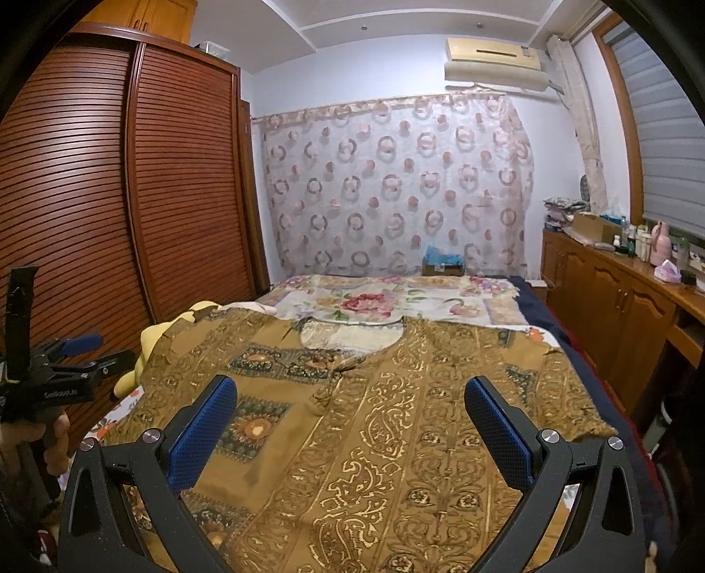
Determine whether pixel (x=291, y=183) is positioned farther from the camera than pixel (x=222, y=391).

yes

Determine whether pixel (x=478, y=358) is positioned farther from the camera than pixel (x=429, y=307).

no

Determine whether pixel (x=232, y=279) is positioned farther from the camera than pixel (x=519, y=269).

no

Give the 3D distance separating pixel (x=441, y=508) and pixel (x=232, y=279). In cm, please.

134.9

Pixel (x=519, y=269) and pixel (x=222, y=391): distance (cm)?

232.5

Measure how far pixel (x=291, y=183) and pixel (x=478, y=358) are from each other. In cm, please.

220.9

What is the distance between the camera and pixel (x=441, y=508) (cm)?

16.7

